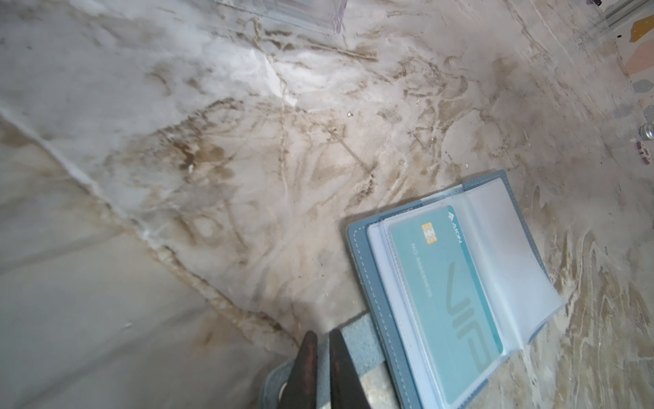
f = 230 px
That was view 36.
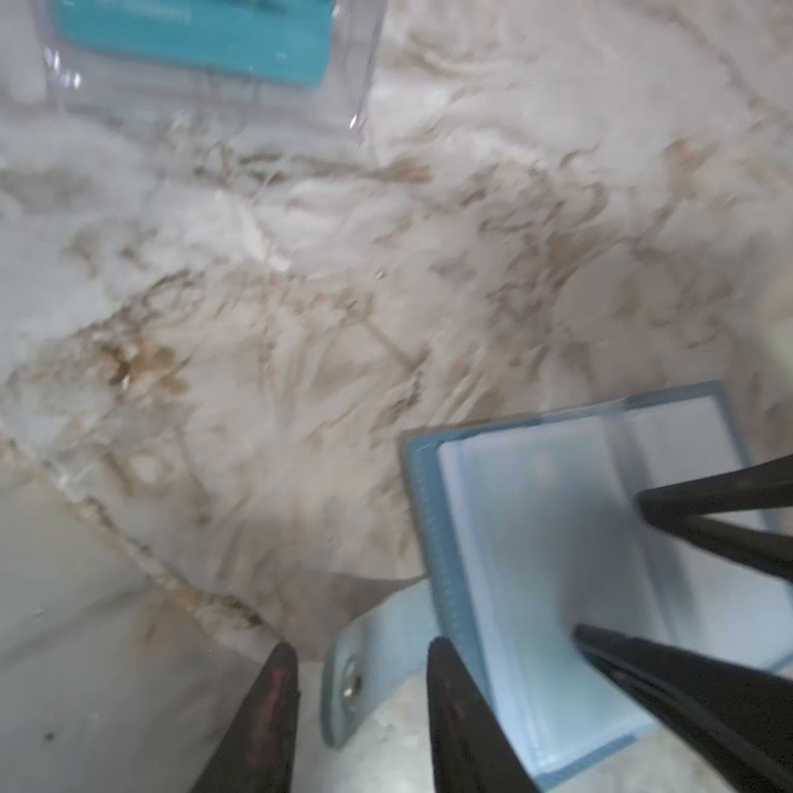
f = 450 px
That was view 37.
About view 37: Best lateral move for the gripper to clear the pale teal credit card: right.
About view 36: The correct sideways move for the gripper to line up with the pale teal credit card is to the right.
